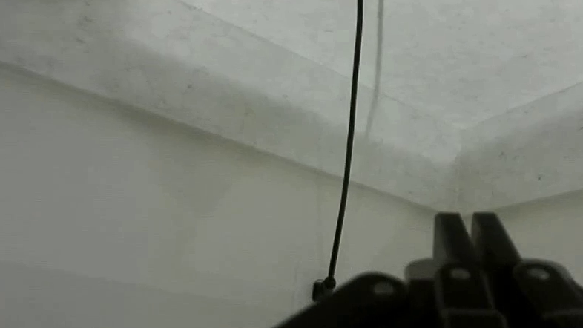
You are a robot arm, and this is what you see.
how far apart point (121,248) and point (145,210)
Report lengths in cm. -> 5.0 centimetres
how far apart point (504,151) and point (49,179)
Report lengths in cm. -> 60.9 centimetres
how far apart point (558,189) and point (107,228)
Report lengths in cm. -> 57.0 centimetres
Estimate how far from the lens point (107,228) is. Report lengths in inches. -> 24.9 inches
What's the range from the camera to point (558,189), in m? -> 0.700 metres
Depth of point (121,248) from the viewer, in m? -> 0.634 metres
